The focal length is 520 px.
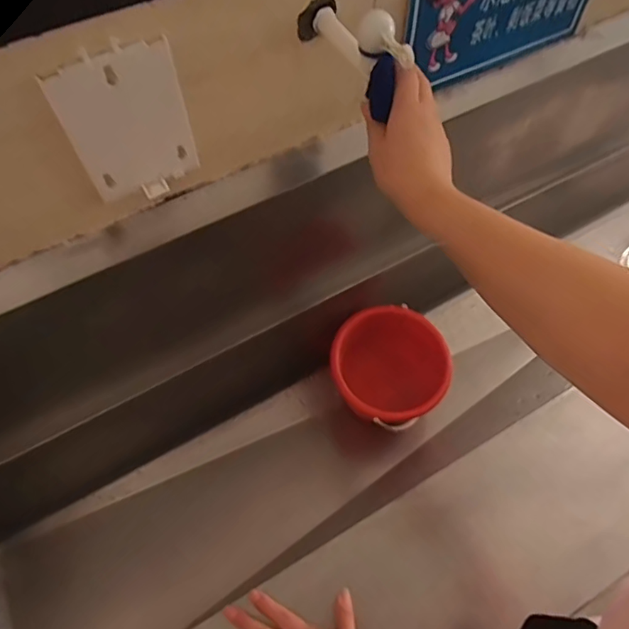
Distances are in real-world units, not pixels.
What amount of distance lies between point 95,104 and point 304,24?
21.9 centimetres

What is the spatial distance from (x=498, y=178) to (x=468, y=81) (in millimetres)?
296

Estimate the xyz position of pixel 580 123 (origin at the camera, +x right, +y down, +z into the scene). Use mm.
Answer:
(461, -330, 896)

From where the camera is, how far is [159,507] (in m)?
0.933

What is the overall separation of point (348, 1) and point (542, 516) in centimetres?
62.8

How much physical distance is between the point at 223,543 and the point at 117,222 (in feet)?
2.200

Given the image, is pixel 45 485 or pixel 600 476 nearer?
pixel 600 476

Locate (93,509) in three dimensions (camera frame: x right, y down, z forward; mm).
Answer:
(-340, 300, 796)

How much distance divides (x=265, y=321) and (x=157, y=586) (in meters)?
0.476

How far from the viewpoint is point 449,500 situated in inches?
26.24

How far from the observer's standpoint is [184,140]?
1.758ft

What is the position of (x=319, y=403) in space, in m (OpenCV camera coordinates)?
(0.010, 0.164, 0.954)

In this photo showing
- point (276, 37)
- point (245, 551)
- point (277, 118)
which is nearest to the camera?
point (276, 37)

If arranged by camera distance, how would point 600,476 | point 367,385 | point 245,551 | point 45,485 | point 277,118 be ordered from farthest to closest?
point 245,551 > point 45,485 > point 367,385 > point 600,476 > point 277,118

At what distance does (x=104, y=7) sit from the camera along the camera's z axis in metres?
0.417

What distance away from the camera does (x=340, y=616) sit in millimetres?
558

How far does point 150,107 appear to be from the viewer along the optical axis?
0.491 m

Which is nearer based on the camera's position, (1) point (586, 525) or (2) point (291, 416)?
(1) point (586, 525)

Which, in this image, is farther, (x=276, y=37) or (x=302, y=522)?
(x=302, y=522)

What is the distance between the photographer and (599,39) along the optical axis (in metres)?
0.740

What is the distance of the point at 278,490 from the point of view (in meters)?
1.074

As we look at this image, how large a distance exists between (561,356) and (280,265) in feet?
1.722

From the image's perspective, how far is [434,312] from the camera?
1.034 m
